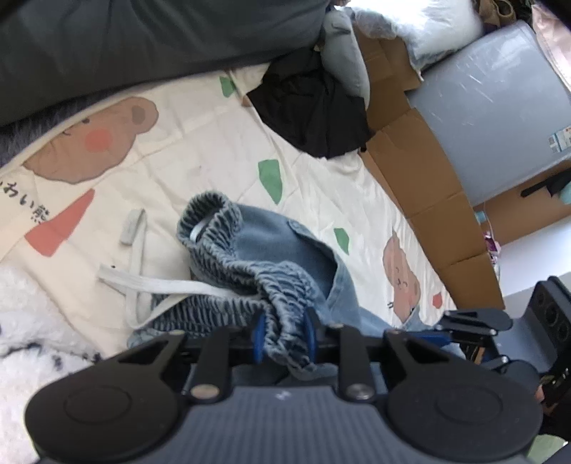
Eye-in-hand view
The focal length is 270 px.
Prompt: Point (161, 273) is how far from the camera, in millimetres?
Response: 265

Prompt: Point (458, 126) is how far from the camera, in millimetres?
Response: 570

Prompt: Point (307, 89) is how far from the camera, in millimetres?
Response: 458

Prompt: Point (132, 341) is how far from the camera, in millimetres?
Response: 207

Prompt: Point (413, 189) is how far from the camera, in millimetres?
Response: 721

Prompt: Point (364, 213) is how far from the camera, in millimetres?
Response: 557

